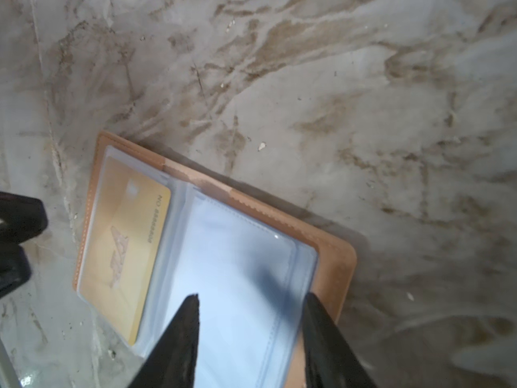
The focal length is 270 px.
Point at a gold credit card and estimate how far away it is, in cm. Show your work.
Location: (132, 200)
Opposite edges: (103, 316), (139, 172)
Size in the image = sqrt((139 - 103)^2 + (316 - 172)^2) = 148 px
Real size: about 8.6 cm
Distance = focal length * real size / size in the image = 270 * 8.6 / 148 = 15.7 cm
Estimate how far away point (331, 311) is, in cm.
10.2
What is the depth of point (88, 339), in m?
0.18
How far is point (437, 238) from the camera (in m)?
0.09
